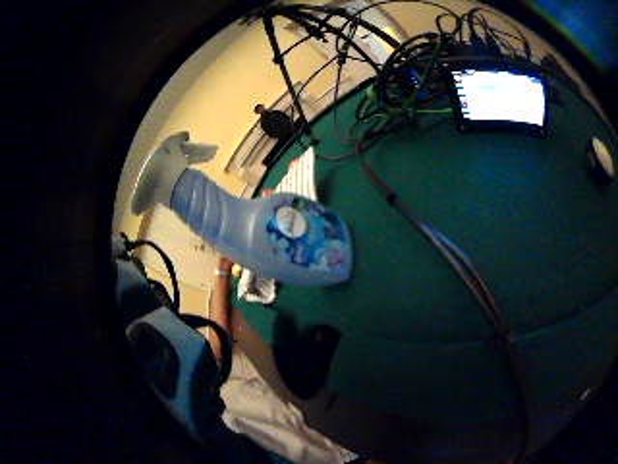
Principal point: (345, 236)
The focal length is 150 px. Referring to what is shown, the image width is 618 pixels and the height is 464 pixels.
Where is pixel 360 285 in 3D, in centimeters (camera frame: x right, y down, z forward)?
(1.6, 5.5, 16.3)

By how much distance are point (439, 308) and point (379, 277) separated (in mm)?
68

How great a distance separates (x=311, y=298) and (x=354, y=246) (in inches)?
4.07

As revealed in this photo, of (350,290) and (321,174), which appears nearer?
(350,290)

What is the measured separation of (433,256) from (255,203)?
0.163m

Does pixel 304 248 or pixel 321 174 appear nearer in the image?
pixel 304 248

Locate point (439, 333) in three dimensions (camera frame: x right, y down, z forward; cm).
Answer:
(7.5, 7.8, 9.0)

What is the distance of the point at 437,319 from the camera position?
3.78 inches

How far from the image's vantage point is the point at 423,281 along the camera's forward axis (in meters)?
0.117

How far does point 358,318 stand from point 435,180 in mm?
177

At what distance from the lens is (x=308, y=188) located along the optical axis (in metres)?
0.243

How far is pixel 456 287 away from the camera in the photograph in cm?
9.5

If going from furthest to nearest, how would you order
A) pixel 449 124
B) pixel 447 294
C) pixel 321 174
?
pixel 321 174 → pixel 449 124 → pixel 447 294

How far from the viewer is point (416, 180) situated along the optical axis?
16.1 centimetres

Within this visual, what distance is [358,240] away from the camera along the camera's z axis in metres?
0.188

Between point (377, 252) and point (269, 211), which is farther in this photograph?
point (377, 252)

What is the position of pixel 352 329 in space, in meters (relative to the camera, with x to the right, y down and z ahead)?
(0.007, 0.104, 0.148)

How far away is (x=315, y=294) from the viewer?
0.670ft

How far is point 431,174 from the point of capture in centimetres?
14.8

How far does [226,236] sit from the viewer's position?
0.308 ft

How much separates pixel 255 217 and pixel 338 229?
0.092 metres

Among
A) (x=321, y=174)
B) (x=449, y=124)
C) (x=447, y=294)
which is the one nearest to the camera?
(x=447, y=294)

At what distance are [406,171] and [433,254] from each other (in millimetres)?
118
